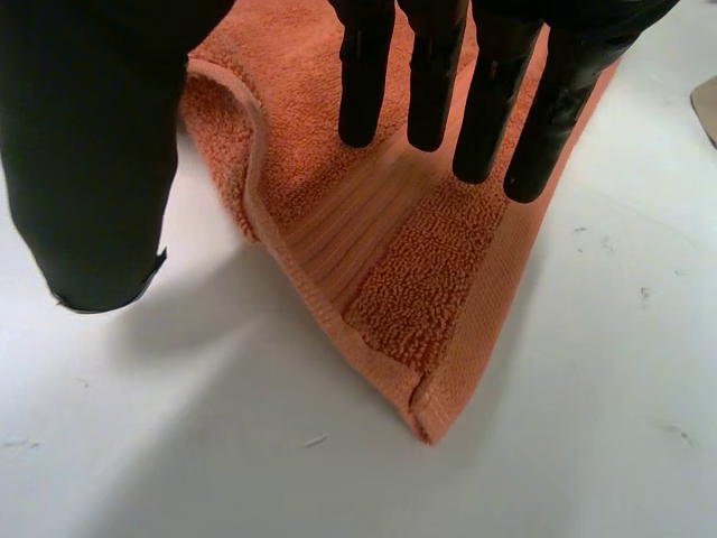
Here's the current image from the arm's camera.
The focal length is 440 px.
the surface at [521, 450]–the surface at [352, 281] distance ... 7 cm.
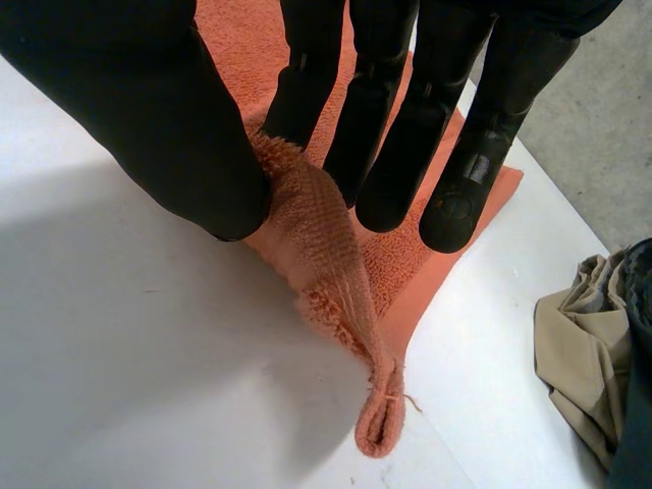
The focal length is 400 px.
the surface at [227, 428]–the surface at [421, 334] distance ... 11 cm.
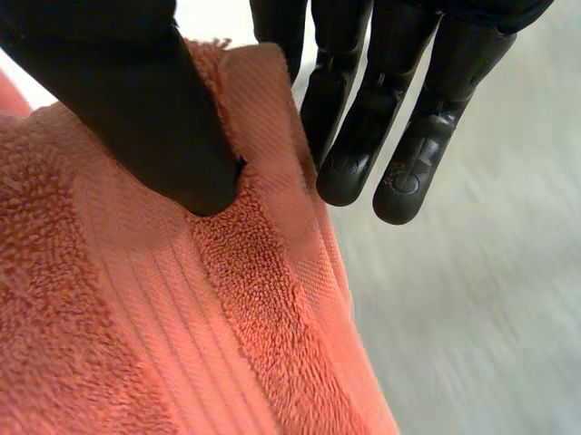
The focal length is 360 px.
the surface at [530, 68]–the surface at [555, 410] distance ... 58 cm.
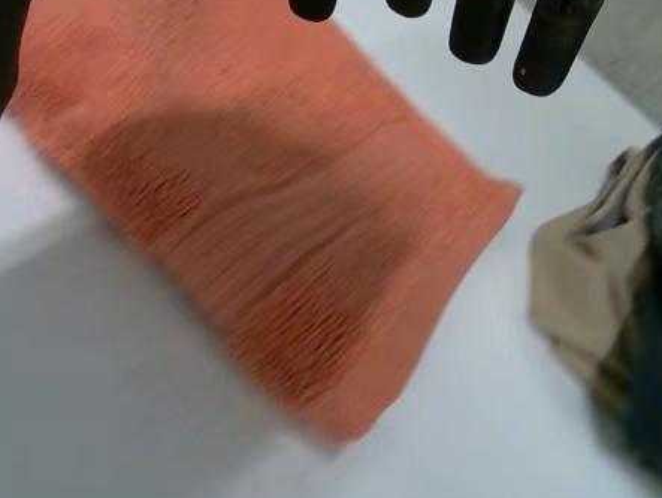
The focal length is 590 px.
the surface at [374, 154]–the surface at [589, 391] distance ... 14 cm.
